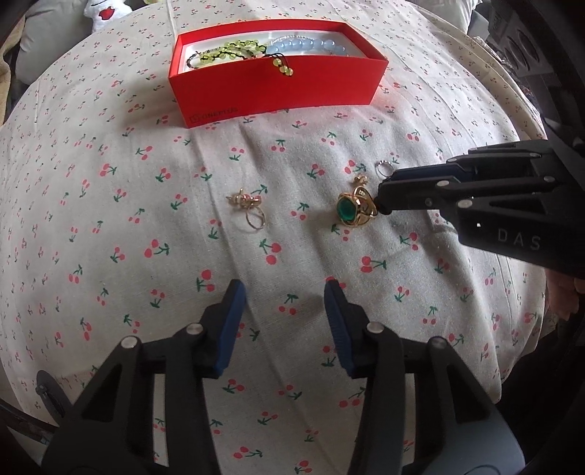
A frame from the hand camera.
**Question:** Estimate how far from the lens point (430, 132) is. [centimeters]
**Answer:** 18.1 centimeters

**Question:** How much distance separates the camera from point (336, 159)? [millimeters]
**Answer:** 163 millimeters

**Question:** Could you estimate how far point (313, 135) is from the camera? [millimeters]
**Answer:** 168 millimeters

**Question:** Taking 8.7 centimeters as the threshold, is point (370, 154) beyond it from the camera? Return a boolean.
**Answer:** true

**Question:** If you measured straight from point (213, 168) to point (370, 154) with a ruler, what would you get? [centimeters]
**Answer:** 12.3 centimeters

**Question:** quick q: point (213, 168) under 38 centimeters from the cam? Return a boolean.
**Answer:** true

